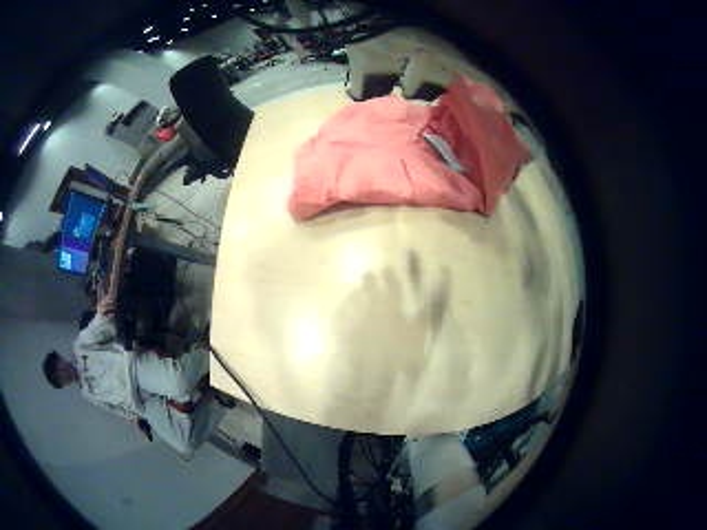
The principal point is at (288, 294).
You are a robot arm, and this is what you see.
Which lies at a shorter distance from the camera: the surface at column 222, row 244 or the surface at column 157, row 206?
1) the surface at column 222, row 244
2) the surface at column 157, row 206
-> 1)
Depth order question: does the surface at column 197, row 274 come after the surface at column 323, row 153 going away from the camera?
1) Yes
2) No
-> 1)
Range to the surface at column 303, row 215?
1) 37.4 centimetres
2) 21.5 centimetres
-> 2)
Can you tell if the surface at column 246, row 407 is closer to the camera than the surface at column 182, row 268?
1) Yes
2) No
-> 1)
